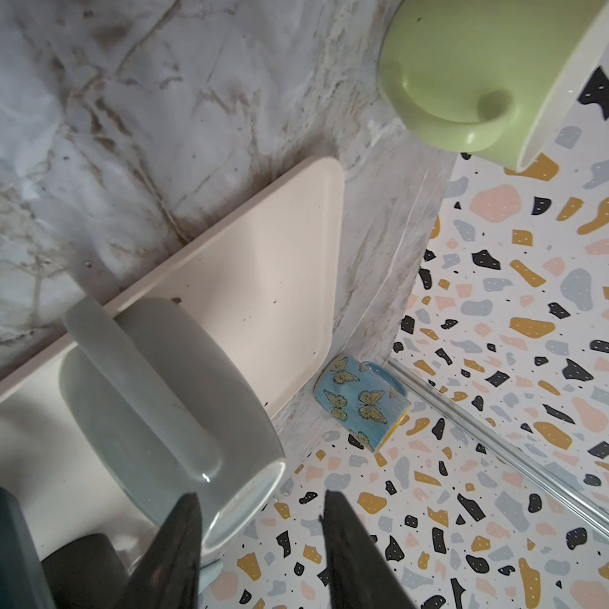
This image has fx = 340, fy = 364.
Query: Considering only the butterfly mug @ (x=362, y=396) and the green mug @ (x=483, y=66), is the butterfly mug @ (x=362, y=396) in the foreground or the background?
Result: the background
Query: Compared with panning right, does panning the camera left carry less or more chance of the green mug @ (x=483, y=66) blocking the middle of the view?
Result: less
